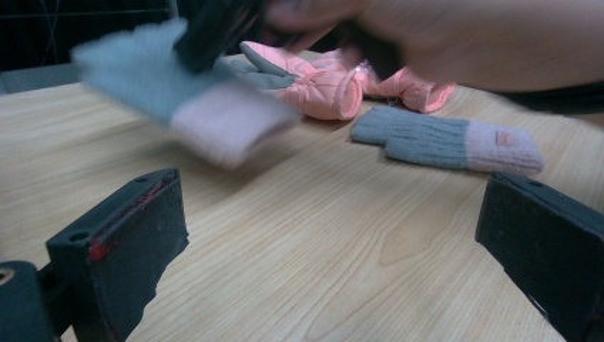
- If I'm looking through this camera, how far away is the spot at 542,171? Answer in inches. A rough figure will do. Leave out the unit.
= 10
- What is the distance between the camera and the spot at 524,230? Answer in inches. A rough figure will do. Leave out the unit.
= 3
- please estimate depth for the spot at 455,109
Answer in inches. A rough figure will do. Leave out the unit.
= 15
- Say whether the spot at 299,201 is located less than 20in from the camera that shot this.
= yep
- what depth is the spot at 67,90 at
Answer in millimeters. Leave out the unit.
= 401
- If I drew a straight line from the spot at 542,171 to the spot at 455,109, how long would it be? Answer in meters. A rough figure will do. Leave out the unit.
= 0.14
